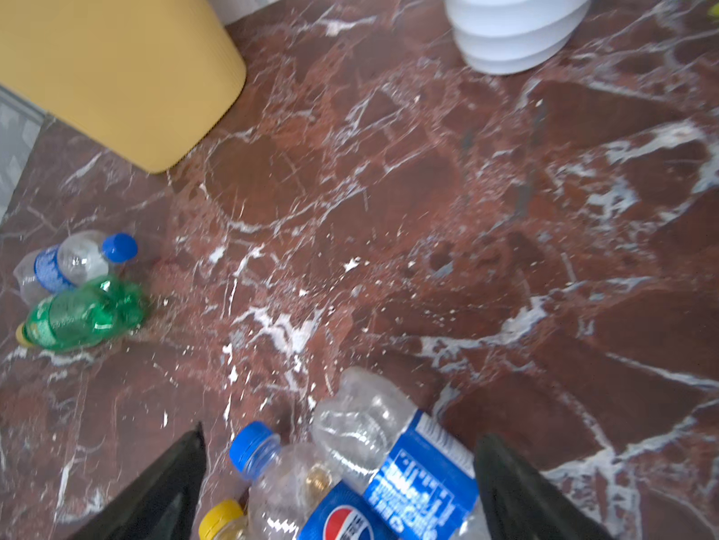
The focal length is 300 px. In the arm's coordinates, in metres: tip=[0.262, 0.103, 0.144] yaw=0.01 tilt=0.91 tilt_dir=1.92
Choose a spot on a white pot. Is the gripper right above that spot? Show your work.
White pot: at (516, 37)
Where the gripper would land: (389, 426)
Offset right in the image: about 0.108 m
Offset up in the image: about 0.245 m
Image right, in the arm's axes = (cos(yaw), sin(yaw)) = (cos(0.01), sin(0.01)) = (1.000, 0.010)
Image up, in the arm's axes = (-sin(yaw), cos(yaw)) = (-0.010, 1.000)
Move = offset right * image right + offset up * image up = 0.108 * (1.000, 0.010) + 0.245 * (-0.010, 1.000) = (0.106, 0.246) m
Goal = tip + move = (0.262, 0.103) + (0.106, 0.246) = (0.368, 0.349) m
Length of the move = sqrt(0.106^2 + 0.246^2) = 0.268 m
Lined up (within 0.02 m)? 0.268 >= 0.02, so no
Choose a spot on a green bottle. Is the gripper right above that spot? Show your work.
Green bottle: at (78, 318)
Where the gripper would land: (389, 426)
Offset right in the image: about -0.305 m
Offset up in the image: about 0.083 m
Image right, in the arm's axes = (cos(yaw), sin(yaw)) = (cos(0.01), sin(0.01)) = (1.000, 0.010)
Image up, in the arm's axes = (-sin(yaw), cos(yaw)) = (-0.010, 1.000)
Move = offset right * image right + offset up * image up = -0.305 * (1.000, 0.010) + 0.083 * (-0.010, 1.000) = (-0.306, 0.080) m
Goal = tip + move = (0.262, 0.103) + (-0.306, 0.080) = (-0.044, 0.183) m
Length of the move = sqrt((-0.306)^2 + 0.080^2) = 0.316 m
Lined up (within 0.02 m)? 0.316 >= 0.02, so no
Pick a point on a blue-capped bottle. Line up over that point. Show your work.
Blue-capped bottle: at (69, 262)
Where the gripper would land: (389, 426)
Offset right in the image: about -0.351 m
Offset up in the image: about 0.147 m
Image right, in the arm's axes = (cos(yaw), sin(yaw)) = (cos(0.01), sin(0.01)) = (1.000, 0.010)
Image up, in the arm's axes = (-sin(yaw), cos(yaw)) = (-0.010, 1.000)
Move = offset right * image right + offset up * image up = -0.351 * (1.000, 0.010) + 0.147 * (-0.010, 1.000) = (-0.352, 0.143) m
Goal = tip + move = (0.262, 0.103) + (-0.352, 0.143) = (-0.090, 0.246) m
Length of the move = sqrt((-0.352)^2 + 0.143^2) = 0.380 m
Lined up to begin with (within 0.02 m)? 0.380 >= 0.02, so no
